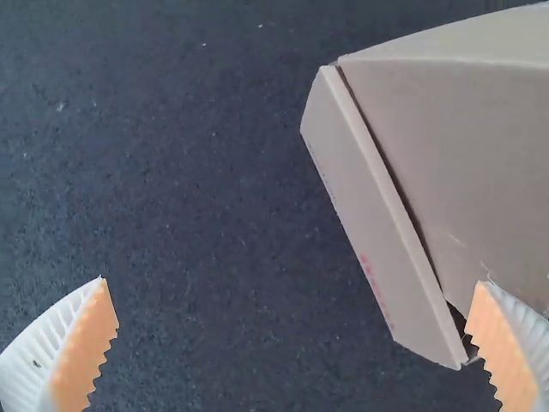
How long would a straight line from the surface at <141, 358> to the surface at <41, 29> be in centimeters? Roughly is fine. Spell it out.
Twenty-two centimetres

How long would a straight line from the surface at <145, 330> to the surface at <314, 261> be in centimeters? Roughly is fine. Spell it out.
Ten centimetres

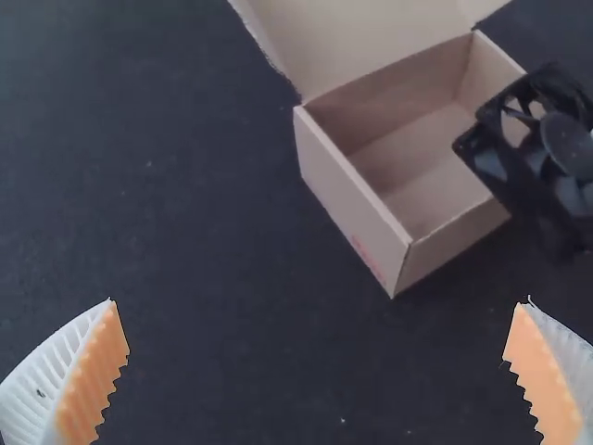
How long would a straight line from the surface at <182, 413> to the surface at <223, 363> be in centimeters? Roughly is fine. Spell it out.
Five centimetres

How long would a straight line from the surface at <409, 25> to the surface at <474, 303> be in centimeters? Roughly is fine. Spell it out.
Twenty-two centimetres

